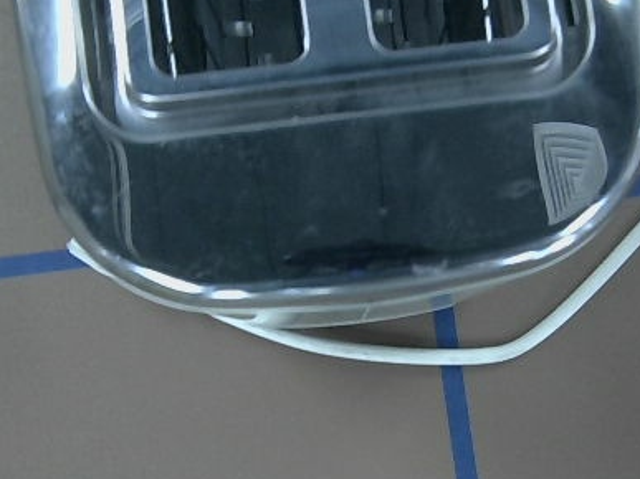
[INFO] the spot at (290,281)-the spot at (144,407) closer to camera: the spot at (290,281)
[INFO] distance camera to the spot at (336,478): 352 millimetres
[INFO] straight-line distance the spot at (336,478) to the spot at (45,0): 244 millimetres
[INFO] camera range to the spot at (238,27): 287 millimetres
